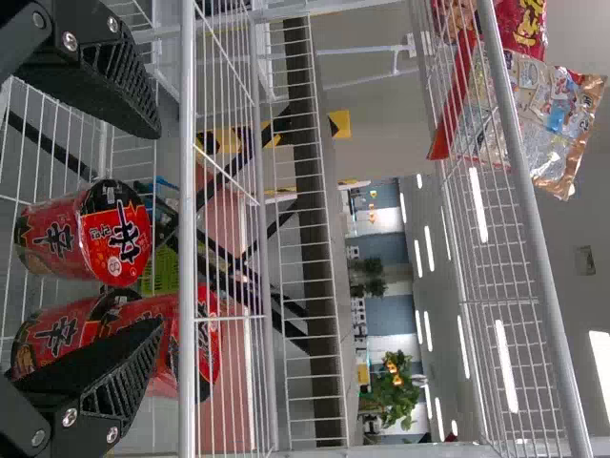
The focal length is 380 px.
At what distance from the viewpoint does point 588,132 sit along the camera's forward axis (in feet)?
1.723

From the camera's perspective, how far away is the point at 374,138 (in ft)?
5.905

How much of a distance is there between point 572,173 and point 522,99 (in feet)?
0.417

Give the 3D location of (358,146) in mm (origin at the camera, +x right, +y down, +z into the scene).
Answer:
(246, -400, 1868)

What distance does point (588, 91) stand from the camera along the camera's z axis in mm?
532

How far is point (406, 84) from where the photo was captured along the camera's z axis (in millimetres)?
1653

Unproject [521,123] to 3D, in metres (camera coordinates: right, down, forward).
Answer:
(0.308, -0.150, 0.540)

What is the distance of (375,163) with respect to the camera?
2.100 metres

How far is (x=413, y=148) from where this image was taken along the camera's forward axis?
6.368 feet

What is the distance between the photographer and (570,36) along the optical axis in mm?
1557

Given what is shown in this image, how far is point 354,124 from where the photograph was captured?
5.483ft

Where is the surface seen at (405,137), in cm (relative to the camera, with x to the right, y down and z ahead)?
(46.5, -43.0, 181.3)

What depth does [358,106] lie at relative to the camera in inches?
66.05
